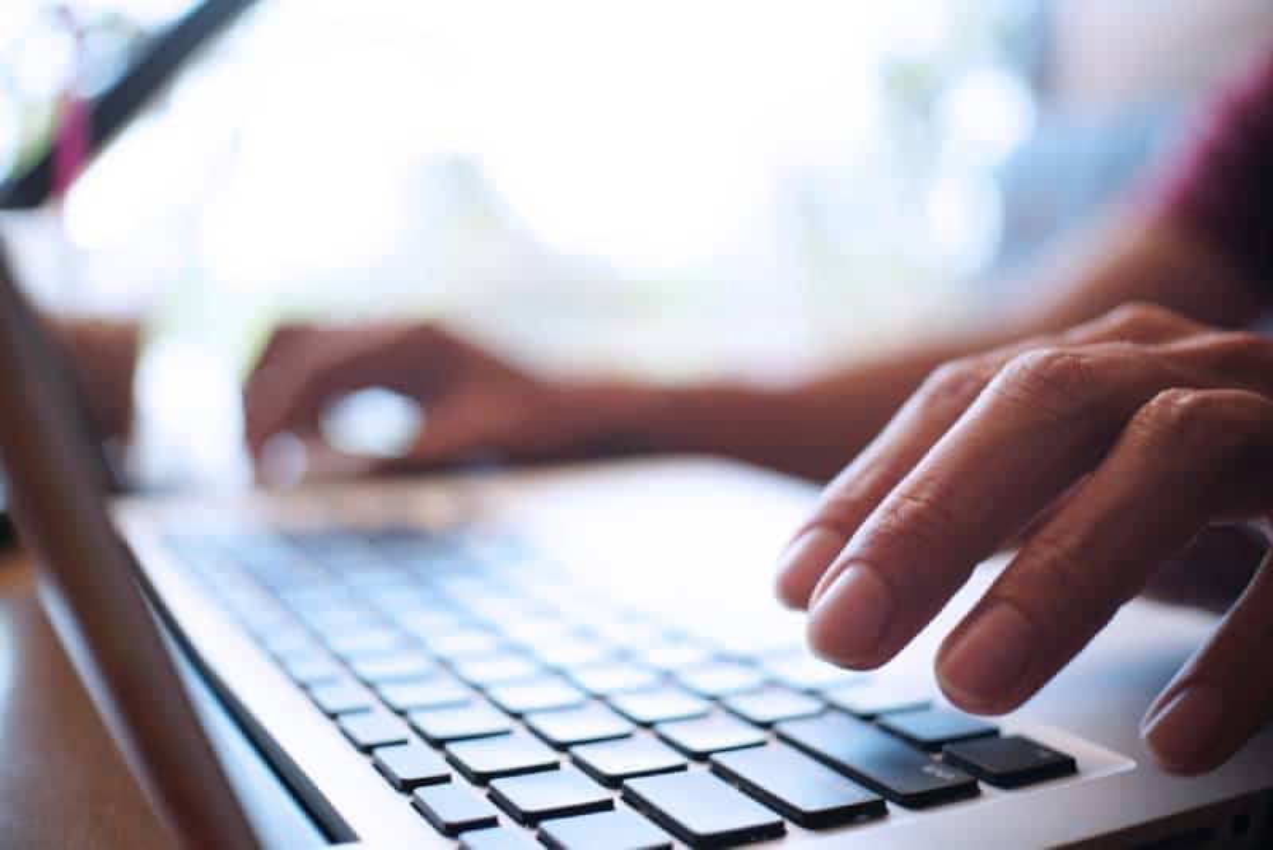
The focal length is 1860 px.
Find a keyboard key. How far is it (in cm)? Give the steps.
Position in the image: (877, 760)
Opposite edges: (780, 723), (971, 796)
Size in the image = √((971 - 780)² + (796 - 723)²) = 204 px
Real size ≈ 2.8 cm
Distance = focal length × real size / size in the image = 1860 × 2.8 / 204 = 25.5 cm
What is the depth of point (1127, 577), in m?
0.25
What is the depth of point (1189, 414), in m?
0.26
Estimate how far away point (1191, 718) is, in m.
0.24
